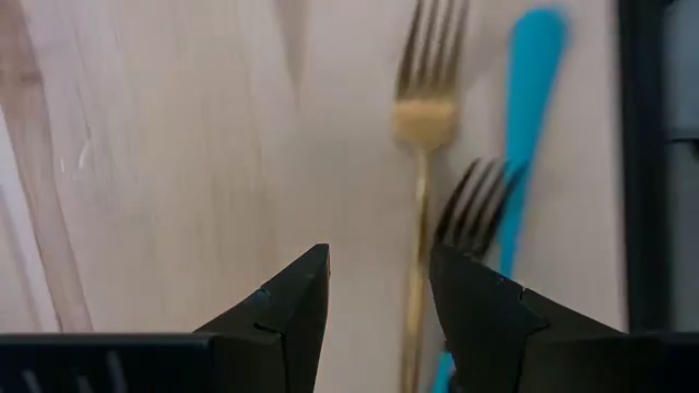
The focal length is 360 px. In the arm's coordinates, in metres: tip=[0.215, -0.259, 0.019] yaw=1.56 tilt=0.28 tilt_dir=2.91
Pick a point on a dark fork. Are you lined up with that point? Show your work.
Dark fork: pixel (477, 204)
Where the gripper would land: (372, 240)
Offset right in the image ≈ 0.043 m
Offset up in the image ≈ 0.013 m
Image right, in the arm's axes = (cos(yaw), sin(yaw)) = (cos(1.56), sin(1.56)) = (0.011, 1.000)
Image up, in the arm's axes = (-sin(yaw), cos(yaw)) = (-1.000, 0.011)
Move = offset right × image right + offset up × image up = 0.043 × (0.011, 1.000) + 0.013 × (-1.000, 0.011) = (-0.013, 0.043) m
Goal = tip + move = (0.215, -0.259) + (-0.013, 0.043) = (0.202, -0.216) m
Distance to move = √((-0.013)² + 0.043²) = 0.045 m
Lined up (within 0.02 m)? 0.045 ≥ 0.02, so no
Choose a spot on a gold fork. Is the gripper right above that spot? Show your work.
Gold fork: pixel (421, 164)
Where the gripper would land: (372, 240)
Offset right in the image ≈ 0.020 m
Offset up in the image ≈ 0.030 m
Image right, in the arm's axes = (cos(yaw), sin(yaw)) = (cos(1.56), sin(1.56)) = (0.011, 1.000)
Image up, in the arm's axes = (-sin(yaw), cos(yaw)) = (-1.000, 0.011)
Move = offset right × image right + offset up × image up = 0.020 × (0.011, 1.000) + 0.030 × (-1.000, 0.011) = (-0.030, 0.020) m
Goal = tip + move = (0.215, -0.259) + (-0.030, 0.020) = (0.185, -0.239) m
Distance to move = √((-0.030)² + 0.020²) = 0.036 m
Lined up (within 0.02 m)? 0.036 ≥ 0.02, so no
